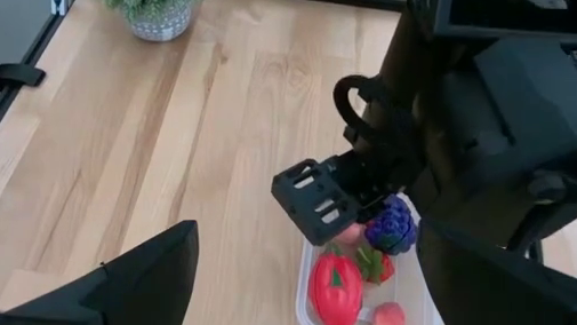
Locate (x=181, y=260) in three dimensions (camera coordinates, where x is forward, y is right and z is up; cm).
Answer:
(8.8, -2.6, -2.4)

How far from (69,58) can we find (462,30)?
1.609 feet

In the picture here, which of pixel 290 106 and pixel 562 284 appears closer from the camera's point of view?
pixel 562 284

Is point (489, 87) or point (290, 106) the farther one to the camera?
point (290, 106)

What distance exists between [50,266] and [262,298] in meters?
0.204

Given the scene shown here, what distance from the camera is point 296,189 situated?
0.244m

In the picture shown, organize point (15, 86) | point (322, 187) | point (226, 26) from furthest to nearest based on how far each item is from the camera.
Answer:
point (226, 26), point (15, 86), point (322, 187)

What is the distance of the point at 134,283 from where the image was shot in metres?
0.066

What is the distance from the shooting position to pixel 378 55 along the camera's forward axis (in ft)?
1.774

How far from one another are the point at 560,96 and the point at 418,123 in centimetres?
5.9

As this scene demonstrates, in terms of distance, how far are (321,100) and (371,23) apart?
0.182 m

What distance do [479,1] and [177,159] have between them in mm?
337

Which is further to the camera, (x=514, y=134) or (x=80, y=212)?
(x=80, y=212)

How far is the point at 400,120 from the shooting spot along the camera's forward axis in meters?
0.215

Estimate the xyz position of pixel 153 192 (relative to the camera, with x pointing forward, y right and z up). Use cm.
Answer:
(39.0, -14.5, -3.3)

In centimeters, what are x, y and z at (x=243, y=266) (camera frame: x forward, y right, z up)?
(36.1, -4.4, -10.2)

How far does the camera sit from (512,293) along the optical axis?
2.78 inches

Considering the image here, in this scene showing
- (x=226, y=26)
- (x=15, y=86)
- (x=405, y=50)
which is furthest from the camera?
(x=226, y=26)

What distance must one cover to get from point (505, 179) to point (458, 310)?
69mm

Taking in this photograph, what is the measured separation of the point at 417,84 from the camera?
0.641 feet

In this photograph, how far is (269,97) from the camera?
0.477 meters

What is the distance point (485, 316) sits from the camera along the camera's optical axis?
0.256 ft

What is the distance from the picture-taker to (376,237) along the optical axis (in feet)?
1.174
